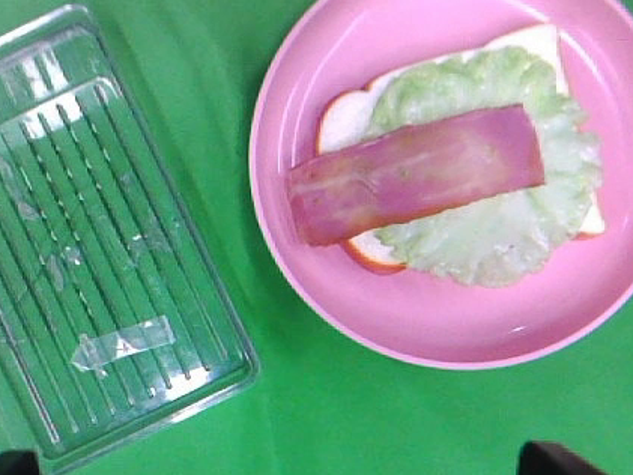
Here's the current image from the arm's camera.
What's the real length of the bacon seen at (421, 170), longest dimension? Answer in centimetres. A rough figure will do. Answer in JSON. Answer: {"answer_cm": 12}
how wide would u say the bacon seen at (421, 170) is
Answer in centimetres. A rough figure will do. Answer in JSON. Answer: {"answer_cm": 4}
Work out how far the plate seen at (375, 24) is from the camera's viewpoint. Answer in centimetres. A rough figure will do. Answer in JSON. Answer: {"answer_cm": 39}
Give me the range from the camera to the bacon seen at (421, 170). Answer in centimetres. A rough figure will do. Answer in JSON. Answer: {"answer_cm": 36}
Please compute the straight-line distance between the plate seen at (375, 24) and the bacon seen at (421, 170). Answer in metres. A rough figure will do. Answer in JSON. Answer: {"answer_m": 0.09}
